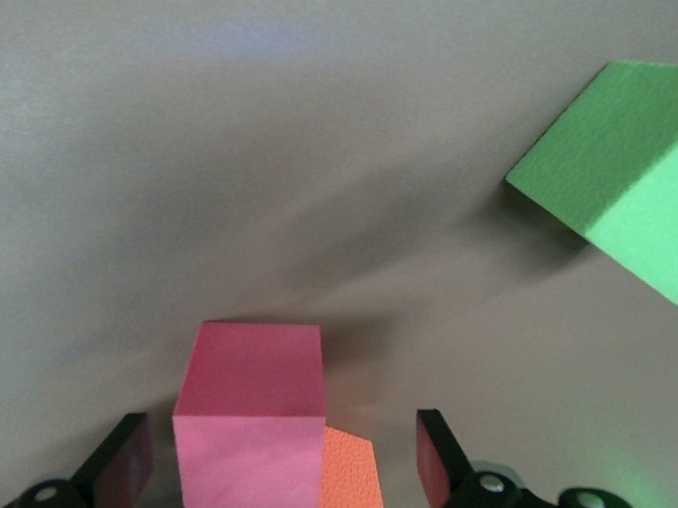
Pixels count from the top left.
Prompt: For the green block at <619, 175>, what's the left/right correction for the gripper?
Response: 105 mm right.

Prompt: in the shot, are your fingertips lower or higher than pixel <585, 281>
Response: Lower.

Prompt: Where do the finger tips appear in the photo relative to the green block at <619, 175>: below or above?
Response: Below.

